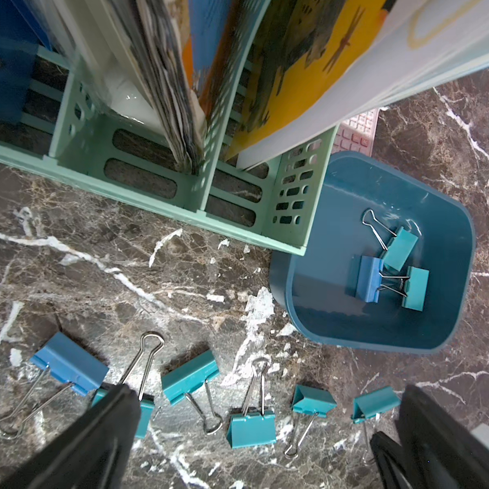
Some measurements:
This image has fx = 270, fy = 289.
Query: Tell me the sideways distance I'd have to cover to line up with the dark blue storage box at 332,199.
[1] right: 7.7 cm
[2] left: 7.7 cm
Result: [1] right: 7.7 cm
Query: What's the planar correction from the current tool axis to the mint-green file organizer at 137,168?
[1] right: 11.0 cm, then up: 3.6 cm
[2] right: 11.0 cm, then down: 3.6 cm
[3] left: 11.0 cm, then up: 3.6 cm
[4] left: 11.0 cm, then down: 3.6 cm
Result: [3] left: 11.0 cm, then up: 3.6 cm
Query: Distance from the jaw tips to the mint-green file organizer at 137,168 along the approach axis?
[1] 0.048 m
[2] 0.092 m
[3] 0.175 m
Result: [3] 0.175 m
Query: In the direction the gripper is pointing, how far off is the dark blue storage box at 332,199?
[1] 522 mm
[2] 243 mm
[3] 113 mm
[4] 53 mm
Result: [2] 243 mm
